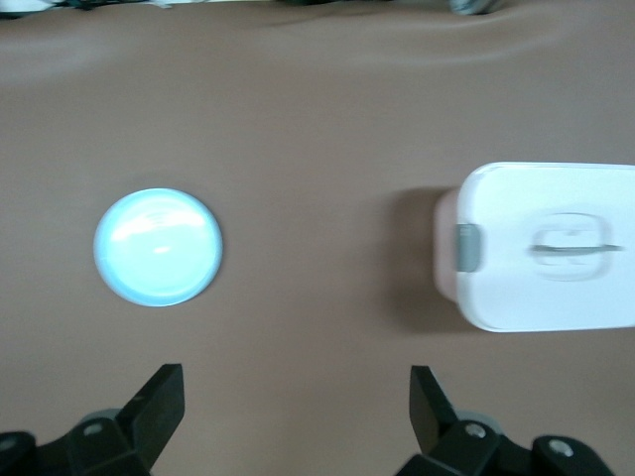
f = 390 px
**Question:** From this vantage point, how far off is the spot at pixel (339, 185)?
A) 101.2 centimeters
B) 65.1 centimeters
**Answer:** B) 65.1 centimeters

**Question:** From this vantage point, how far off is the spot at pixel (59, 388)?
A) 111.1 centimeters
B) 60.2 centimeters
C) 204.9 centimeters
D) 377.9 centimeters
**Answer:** B) 60.2 centimeters

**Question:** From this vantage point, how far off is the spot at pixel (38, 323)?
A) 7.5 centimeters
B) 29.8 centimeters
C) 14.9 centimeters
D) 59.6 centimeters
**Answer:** D) 59.6 centimeters

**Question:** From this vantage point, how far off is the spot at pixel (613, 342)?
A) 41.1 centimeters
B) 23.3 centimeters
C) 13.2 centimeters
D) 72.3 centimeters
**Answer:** D) 72.3 centimeters

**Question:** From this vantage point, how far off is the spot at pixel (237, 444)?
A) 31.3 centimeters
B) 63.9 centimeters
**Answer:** B) 63.9 centimeters

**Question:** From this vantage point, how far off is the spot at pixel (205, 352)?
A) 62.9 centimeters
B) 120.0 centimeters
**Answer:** A) 62.9 centimeters

